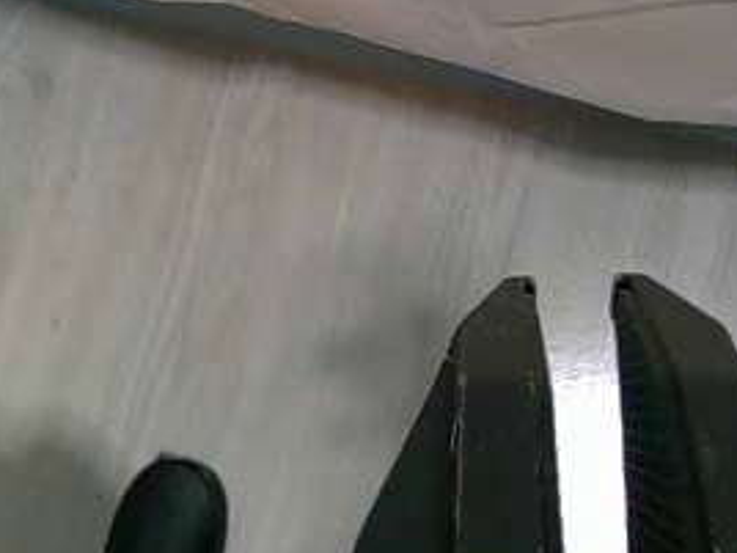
Prompt: What distance is the spot at pixel (x=218, y=298) from the camera at, in meters? Round it.
Response: 0.73 metres

Prompt: In this picture, how far from the camera is the spot at pixel (x=9, y=122), in meters? Round it.
Response: 0.76 metres

Prompt: From the camera's point of view, is the spot at pixel (x=402, y=204) or the spot at pixel (x=499, y=381) farther away?
Response: The spot at pixel (x=402, y=204)

Prompt: How far is the spot at pixel (x=1, y=155) from where the picture was taken, in meters? Round it.
Response: 0.76 metres

Prompt: Depth estimate for the spot at pixel (x=617, y=34), please. (in meters) Round it.
Response: 0.45 metres

Prompt: The spot at pixel (x=31, y=471) — depth, in meters? Round it.
Response: 0.73 metres

